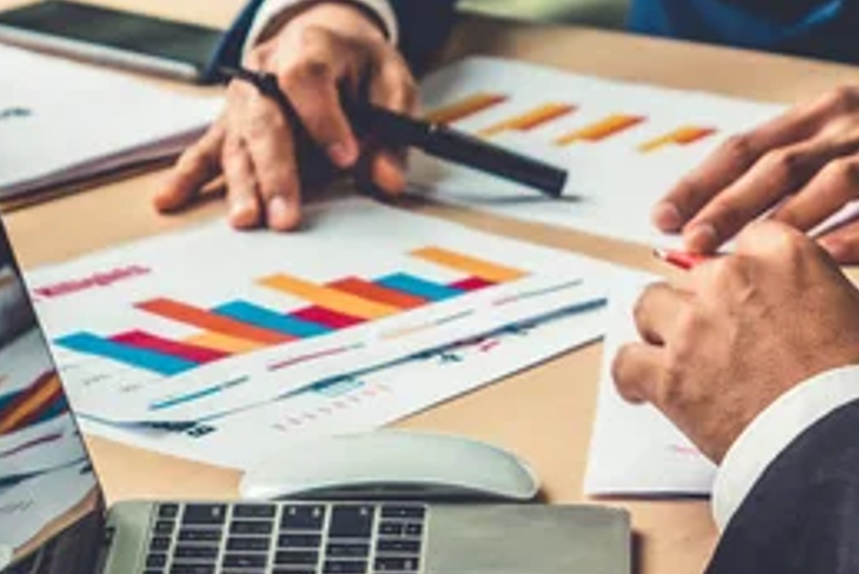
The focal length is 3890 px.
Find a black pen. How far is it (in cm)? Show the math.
Position in the image: (419, 137)
Edge pixels: (217, 71), (565, 184)
Size in the image = √((565 − 217)² + (184 − 71)²) = 366 px
True size ≈ 17.1 cm
Distance from the camera = focal length × true size / size in the image = 3890 × 17.1 / 366 = 181.7 cm
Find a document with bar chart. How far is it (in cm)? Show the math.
Position in the image: (290, 306)
Edge pixels: (51, 340), (608, 267)
Size in the image = √((608 − 51)² + (340 − 267)²) = 562 px
True size ≈ 24.0 cm
Distance from the camera = focal length × true size / size in the image = 3890 × 24.0 / 562 = 166.1 cm
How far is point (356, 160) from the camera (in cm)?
181.1
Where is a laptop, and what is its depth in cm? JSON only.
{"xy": [164, 569], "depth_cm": 139.7}
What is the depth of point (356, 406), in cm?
154.5
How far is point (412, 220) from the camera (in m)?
1.76
